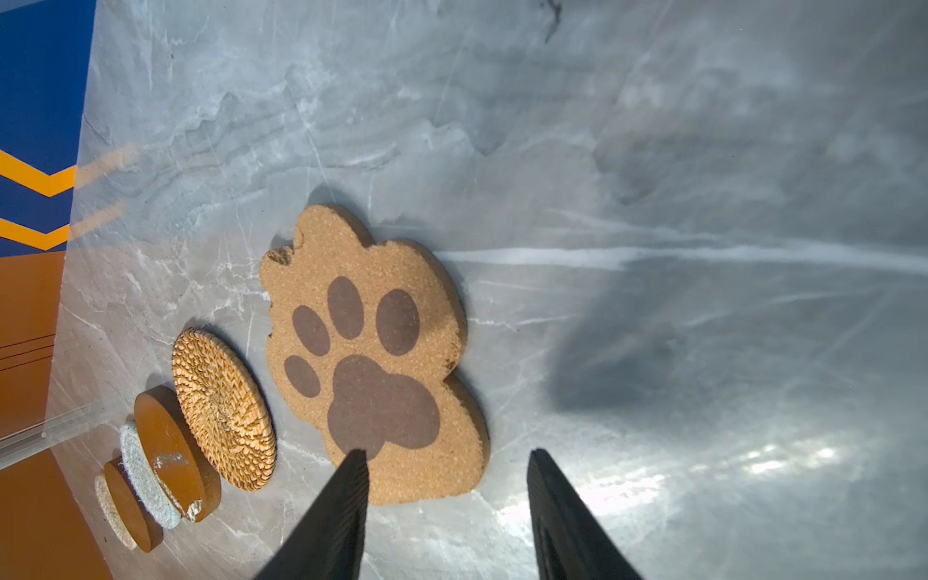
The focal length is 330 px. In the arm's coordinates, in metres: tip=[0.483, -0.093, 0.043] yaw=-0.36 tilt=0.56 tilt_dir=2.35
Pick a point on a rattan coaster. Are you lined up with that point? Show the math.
Rattan coaster: pixel (220, 397)
Going straight down, the gripper lands at: (485, 414)
Error right in the picture ≈ -0.180 m
Error up in the picture ≈ -0.046 m (measured parallel to the ground, though from here the point appears above the landing spot)
Picture right, in the arm's axes = (cos(yaw), sin(yaw)) = (cos(-0.36), sin(-0.36)) = (0.936, -0.352)
Picture up, in the arm's axes = (-sin(yaw), cos(yaw)) = (0.352, 0.936)
Move = error right × picture right + error up × picture up = -0.180 × (0.936, -0.352) + (-0.046) × (0.352, 0.936) = (-0.185, 0.020) m
New position = tip + move = (0.483, -0.093) + (-0.185, 0.020) = (0.298, -0.073) m
Distance to move = √((-0.185)² + 0.020²) = 0.186 m
Lined up (within 0.02 m)? 0.186 ≥ 0.02, so no
